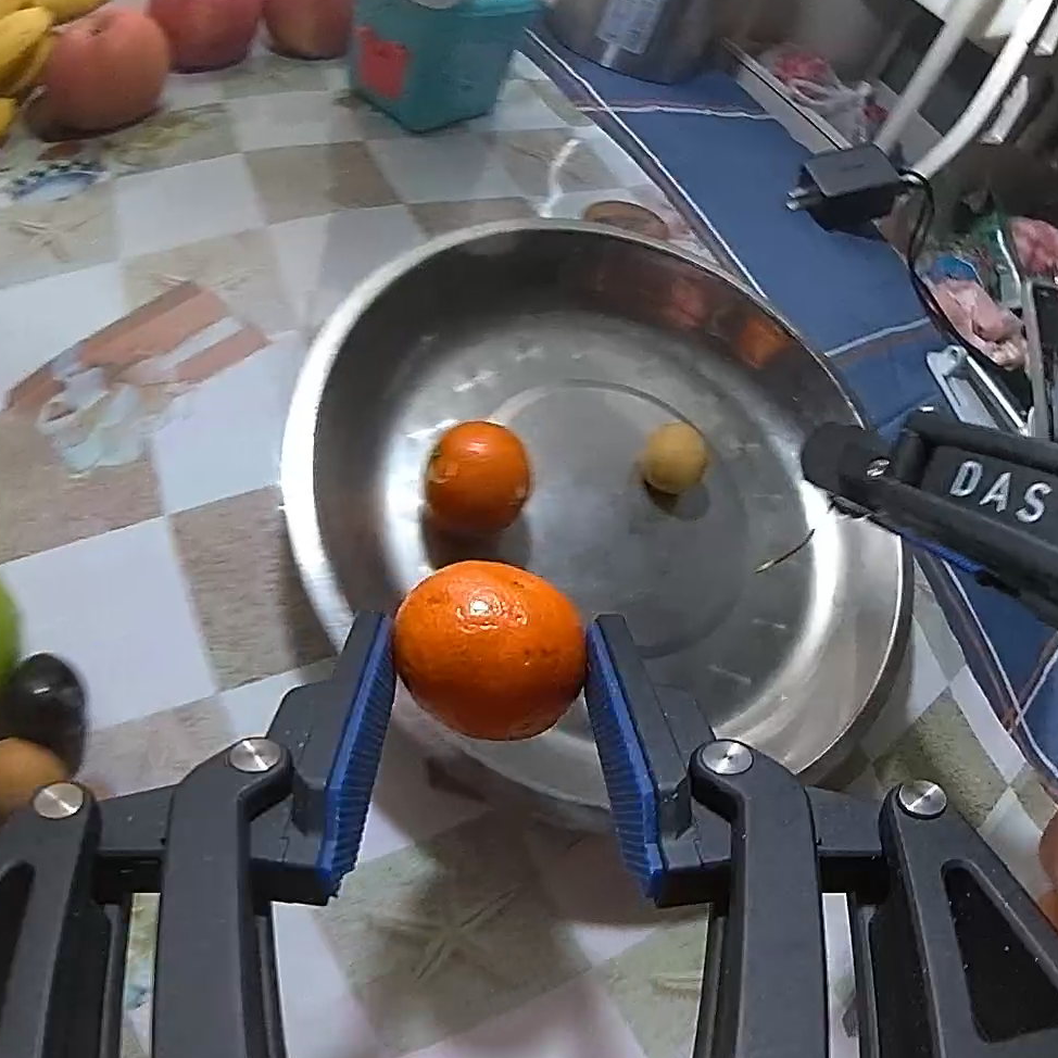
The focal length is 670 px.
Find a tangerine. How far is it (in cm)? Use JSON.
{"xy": [485, 642], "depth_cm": 10.6}
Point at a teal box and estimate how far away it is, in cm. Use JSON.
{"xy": [430, 68], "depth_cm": 30.6}
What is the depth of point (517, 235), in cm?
26.3
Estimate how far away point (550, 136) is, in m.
0.37
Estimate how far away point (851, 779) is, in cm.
20.6
